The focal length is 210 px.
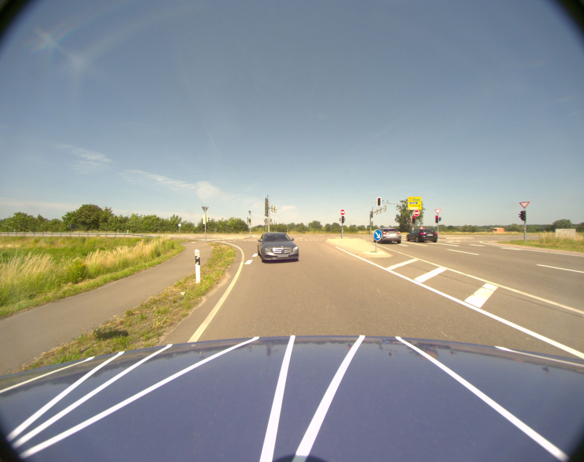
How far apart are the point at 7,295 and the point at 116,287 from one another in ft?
7.73

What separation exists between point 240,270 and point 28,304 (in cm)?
623

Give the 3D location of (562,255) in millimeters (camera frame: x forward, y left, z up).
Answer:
(10470, -13773, -1145)

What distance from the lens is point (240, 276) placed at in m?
7.87

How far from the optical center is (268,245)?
34.8 ft

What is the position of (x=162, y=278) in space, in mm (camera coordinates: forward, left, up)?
(8699, 5560, -1893)

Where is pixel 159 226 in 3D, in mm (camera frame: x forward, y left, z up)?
(61403, 39966, 2113)

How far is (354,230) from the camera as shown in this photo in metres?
55.7

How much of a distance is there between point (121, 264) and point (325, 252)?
38.5 feet

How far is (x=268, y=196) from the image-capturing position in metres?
35.2

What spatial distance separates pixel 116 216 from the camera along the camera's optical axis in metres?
63.9

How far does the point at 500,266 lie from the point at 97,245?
45848 mm

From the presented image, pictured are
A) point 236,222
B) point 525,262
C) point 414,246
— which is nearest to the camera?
point 525,262

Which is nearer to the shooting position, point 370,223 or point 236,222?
point 370,223

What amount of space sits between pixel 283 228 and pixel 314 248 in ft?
130

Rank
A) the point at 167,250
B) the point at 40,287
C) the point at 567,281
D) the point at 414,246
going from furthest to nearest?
the point at 167,250 → the point at 414,246 → the point at 40,287 → the point at 567,281

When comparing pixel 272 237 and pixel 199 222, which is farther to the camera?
pixel 199 222

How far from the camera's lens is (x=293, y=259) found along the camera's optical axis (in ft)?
37.7

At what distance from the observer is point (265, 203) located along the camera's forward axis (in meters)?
33.1

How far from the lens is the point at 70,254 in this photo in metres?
24.2

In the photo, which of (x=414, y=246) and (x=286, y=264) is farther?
(x=414, y=246)

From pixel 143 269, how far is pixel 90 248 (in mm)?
30846

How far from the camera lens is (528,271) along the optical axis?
23.7ft
